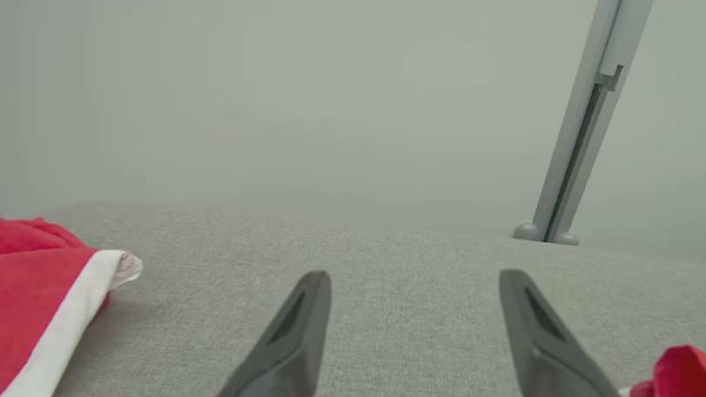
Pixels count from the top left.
The distance from the camera to the surface at (693, 43) comes out to 529 mm.
Measured from the camera, the surface at (684, 126) is 569 mm away.
Of the surface at (516, 210) and the surface at (584, 271), the one in front from the camera's view is the surface at (584, 271).
